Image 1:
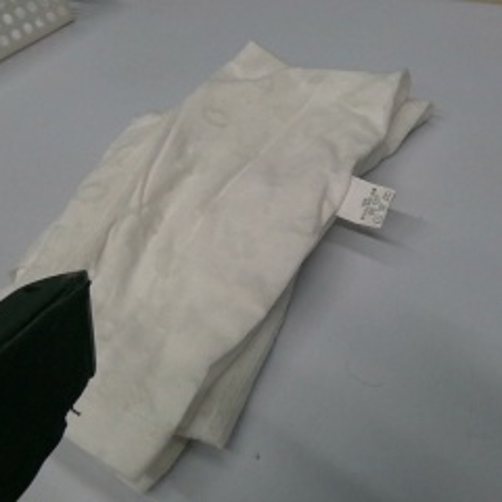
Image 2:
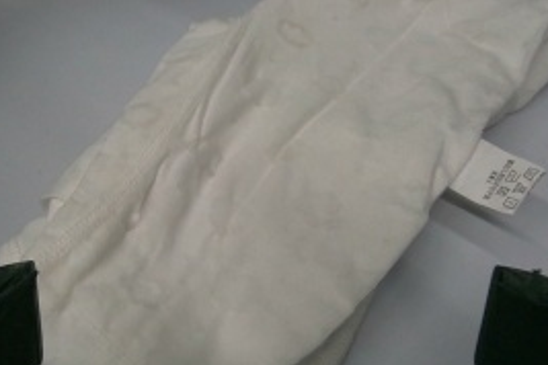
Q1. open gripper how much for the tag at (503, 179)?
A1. 22 millimeters

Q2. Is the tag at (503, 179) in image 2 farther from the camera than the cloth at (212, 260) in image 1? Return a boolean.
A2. False

